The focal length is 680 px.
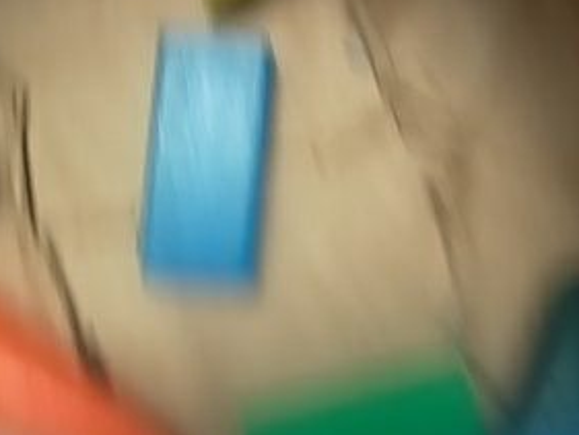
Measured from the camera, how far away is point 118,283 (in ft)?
0.598

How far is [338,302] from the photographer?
182mm

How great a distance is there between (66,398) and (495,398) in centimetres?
10.9

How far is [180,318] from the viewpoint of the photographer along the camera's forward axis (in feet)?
0.597

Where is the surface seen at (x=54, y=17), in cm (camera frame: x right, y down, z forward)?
(-6.5, -5.6, 18.7)

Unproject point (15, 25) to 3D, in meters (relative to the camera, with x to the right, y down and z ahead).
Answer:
(-0.076, -0.054, 0.186)

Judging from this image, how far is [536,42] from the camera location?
0.184m

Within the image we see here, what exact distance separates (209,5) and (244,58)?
21 millimetres

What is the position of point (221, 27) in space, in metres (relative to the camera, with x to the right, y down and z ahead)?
(-0.019, -0.052, 0.187)

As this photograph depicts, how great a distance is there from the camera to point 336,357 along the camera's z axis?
181 mm

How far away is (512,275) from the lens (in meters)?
0.181

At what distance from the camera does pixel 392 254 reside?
183mm

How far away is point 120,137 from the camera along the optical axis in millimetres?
186

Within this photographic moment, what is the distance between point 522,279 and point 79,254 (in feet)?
0.390

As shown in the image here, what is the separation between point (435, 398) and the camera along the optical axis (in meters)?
0.172

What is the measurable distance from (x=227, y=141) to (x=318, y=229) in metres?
0.034

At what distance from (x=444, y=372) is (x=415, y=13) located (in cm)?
9.5

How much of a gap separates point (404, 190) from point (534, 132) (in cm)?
3.8
